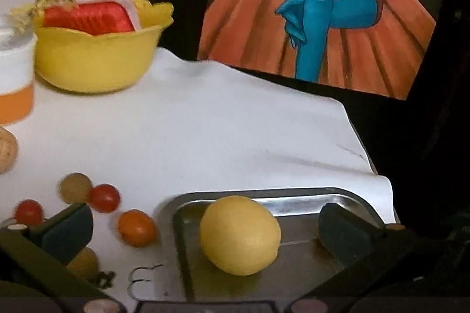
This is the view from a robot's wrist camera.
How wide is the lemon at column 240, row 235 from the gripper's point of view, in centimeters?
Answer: about 5.9 cm
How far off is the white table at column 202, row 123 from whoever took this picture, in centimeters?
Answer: about 43.3 cm
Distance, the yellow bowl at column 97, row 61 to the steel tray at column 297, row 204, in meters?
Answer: about 0.267 m
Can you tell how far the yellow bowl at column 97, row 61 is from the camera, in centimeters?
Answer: about 39.1 cm
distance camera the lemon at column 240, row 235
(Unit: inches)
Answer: about 9.0 in
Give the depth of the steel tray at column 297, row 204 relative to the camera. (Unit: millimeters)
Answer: about 318 mm
